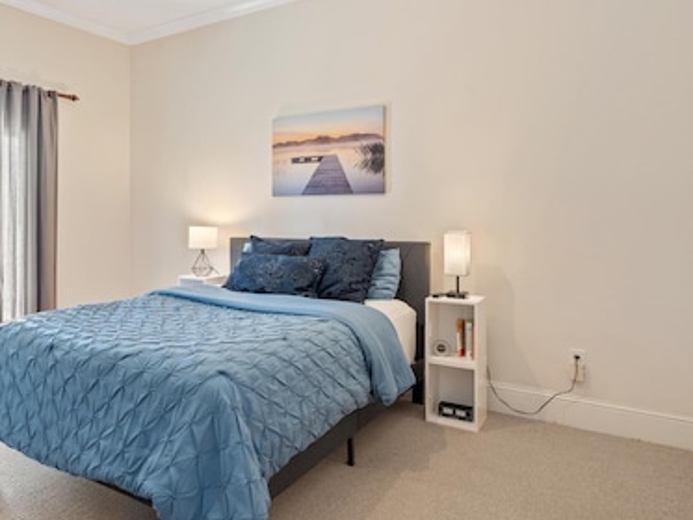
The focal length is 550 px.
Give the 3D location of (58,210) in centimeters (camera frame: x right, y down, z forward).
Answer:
(-243, -41, 425)

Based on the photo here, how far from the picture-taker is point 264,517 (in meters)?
1.77

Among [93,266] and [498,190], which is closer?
[498,190]

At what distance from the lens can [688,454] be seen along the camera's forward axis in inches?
127

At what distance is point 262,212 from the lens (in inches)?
171

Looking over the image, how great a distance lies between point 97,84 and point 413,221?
3.07 meters

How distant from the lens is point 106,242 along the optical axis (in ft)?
15.6

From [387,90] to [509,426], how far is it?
2.24m

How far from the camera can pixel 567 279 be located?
11.3 feet

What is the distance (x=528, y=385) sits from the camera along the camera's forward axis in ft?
11.8

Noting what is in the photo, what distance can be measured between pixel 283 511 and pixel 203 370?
84cm

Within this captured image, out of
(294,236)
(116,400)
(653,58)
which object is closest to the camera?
(116,400)

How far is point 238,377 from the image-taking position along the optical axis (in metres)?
1.93

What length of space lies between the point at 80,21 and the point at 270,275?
9.68 ft

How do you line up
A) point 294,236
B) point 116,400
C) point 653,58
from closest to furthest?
point 116,400 < point 653,58 < point 294,236

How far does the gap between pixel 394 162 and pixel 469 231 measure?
679 millimetres

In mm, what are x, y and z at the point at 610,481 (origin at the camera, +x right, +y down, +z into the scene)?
(1158, 991, 2855)

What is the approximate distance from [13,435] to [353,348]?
1.55 m

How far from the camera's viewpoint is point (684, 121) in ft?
10.3

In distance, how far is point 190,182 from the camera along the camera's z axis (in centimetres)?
466

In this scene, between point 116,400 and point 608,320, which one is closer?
point 116,400

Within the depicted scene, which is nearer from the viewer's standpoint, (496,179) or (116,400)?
(116,400)

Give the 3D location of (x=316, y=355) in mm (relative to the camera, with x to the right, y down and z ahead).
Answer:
(-144, 403, 2406)
